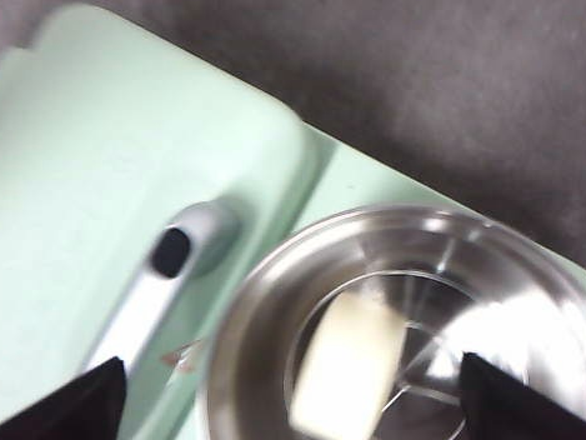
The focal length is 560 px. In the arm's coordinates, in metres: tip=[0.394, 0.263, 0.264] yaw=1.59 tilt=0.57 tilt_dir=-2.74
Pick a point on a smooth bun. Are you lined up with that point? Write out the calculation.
Smooth bun: at (346, 370)
Where the gripper would land: (349, 352)
Error right in the picture ≈ -0.001 m
Error up in the picture ≈ -0.007 m
Picture right, in the arm's axes = (cos(yaw), sin(yaw)) = (cos(1.59), sin(1.59)) = (-0.019, 1.000)
Picture up, in the arm's axes = (-sin(yaw), cos(yaw)) = (-1.000, -0.019)
Move = error right * picture right + error up * picture up = -0.001 * (-0.019, 1.000) + (-0.007) * (-1.000, -0.019) = (0.007, -0.001) m
Goal = tip + move = (0.394, 0.263) + (0.007, -0.001) = (0.401, 0.262) m
Distance to move = sqrt(0.007^2 + (-0.001)^2) = 0.007 m
Lined up (within 0.02 m)? 0.007 < 0.02, so yes
